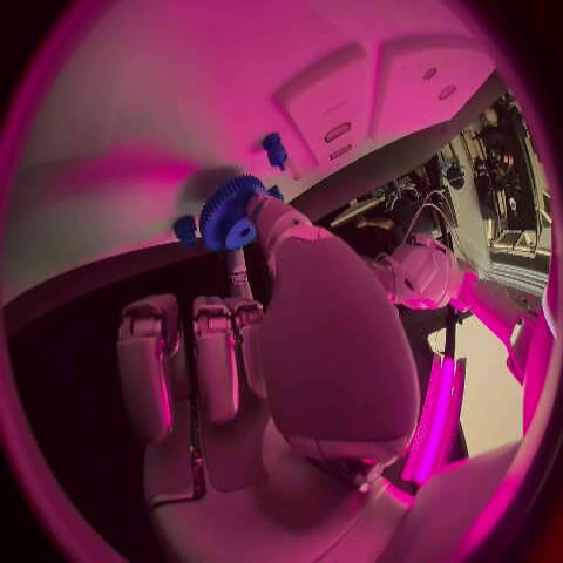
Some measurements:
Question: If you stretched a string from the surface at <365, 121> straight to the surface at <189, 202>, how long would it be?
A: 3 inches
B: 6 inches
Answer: B

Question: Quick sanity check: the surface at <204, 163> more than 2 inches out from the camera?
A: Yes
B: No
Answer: A

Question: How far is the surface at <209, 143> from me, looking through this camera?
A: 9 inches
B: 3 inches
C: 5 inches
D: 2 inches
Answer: B

